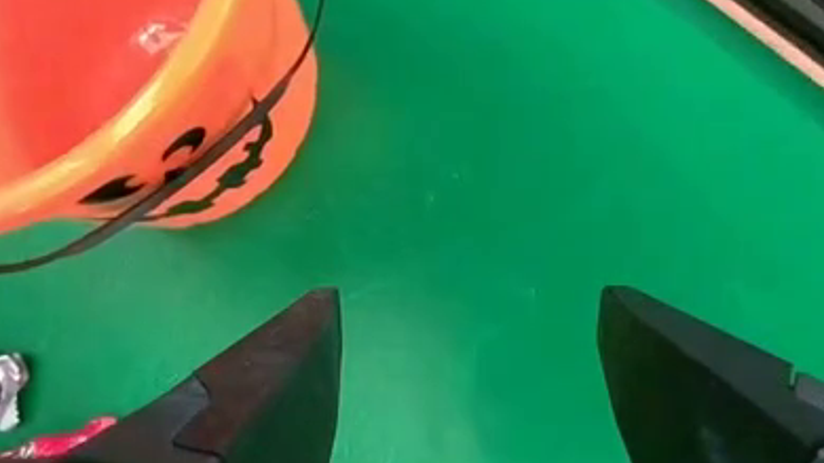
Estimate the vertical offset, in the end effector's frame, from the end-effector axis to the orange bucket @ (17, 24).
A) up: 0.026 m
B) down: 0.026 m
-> A)
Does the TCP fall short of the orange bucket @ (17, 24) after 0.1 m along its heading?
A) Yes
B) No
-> A)
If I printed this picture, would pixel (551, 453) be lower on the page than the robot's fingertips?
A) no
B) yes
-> B)
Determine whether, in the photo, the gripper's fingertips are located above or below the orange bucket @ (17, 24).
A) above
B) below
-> B)
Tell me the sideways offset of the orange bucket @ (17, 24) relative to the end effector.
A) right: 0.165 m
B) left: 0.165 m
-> B)
